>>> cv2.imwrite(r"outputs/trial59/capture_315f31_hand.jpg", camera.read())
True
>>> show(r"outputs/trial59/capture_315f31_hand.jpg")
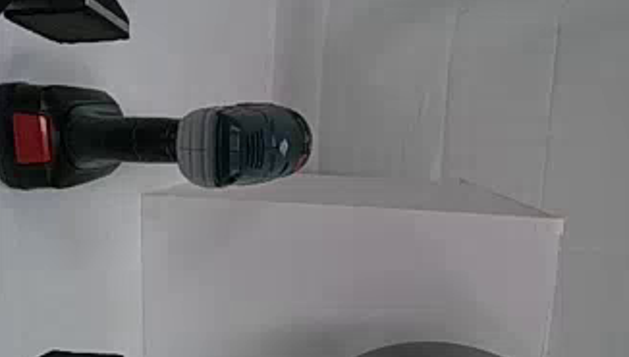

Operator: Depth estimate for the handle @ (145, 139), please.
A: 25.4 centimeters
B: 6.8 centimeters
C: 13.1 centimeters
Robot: A
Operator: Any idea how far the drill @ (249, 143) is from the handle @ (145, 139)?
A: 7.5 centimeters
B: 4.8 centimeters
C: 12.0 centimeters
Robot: A
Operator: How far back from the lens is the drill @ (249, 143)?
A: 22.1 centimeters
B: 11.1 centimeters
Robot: A
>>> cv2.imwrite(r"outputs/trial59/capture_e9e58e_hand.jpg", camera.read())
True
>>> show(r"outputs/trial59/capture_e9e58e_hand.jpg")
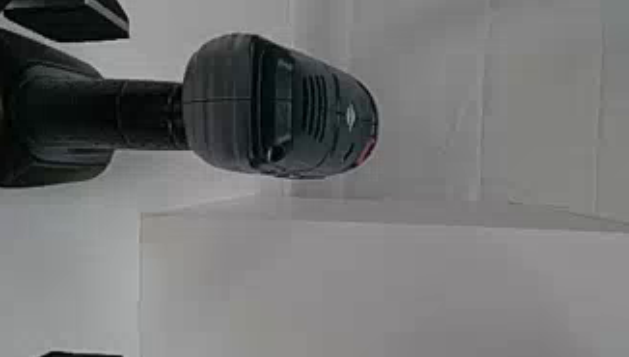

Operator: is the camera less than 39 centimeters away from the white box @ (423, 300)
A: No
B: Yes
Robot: B
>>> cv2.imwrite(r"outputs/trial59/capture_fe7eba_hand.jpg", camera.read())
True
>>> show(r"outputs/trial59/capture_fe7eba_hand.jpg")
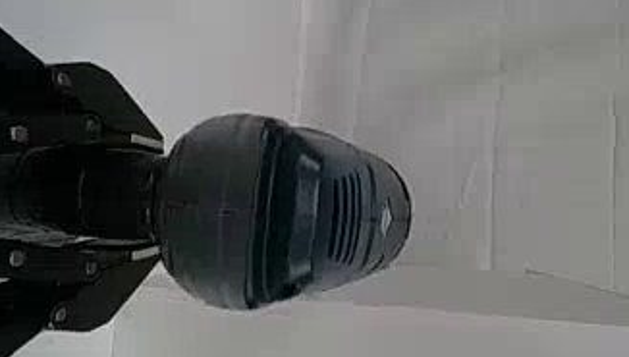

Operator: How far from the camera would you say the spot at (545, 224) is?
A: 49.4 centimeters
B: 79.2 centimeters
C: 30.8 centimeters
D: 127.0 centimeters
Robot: B
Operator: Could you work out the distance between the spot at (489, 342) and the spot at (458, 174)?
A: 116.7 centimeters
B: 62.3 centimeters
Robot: B
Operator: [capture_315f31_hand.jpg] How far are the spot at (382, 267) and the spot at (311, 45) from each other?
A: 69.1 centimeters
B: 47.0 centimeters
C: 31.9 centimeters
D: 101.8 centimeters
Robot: A
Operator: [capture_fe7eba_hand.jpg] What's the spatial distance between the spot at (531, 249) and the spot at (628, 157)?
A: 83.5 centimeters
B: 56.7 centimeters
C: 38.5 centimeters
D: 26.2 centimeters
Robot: D
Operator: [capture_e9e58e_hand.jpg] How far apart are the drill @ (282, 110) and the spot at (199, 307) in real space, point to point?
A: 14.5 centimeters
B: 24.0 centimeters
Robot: B
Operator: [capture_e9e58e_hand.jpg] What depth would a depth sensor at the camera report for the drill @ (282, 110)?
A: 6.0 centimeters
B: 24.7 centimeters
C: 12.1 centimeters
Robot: C
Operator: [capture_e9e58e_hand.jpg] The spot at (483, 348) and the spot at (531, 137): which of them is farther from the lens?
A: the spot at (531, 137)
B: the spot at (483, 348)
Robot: A
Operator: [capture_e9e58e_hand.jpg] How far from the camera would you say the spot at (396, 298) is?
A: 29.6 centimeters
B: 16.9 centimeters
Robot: A
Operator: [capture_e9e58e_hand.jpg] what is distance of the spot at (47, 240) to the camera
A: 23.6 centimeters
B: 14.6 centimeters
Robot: A
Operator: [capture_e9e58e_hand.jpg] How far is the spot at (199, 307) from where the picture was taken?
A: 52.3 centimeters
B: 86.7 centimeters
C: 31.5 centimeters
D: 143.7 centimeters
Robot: C
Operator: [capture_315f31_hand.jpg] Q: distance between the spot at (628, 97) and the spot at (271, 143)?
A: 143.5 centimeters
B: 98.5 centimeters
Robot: B
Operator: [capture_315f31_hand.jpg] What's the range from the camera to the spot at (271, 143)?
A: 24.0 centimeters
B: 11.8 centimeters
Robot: A
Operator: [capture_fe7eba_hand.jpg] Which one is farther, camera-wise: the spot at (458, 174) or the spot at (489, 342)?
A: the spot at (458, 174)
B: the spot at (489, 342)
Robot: A
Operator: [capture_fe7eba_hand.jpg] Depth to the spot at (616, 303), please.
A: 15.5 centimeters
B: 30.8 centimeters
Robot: B
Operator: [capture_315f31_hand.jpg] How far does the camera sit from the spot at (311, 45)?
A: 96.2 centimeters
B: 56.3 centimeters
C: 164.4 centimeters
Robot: A
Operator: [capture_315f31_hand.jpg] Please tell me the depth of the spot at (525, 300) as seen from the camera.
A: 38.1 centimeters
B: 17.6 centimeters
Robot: A
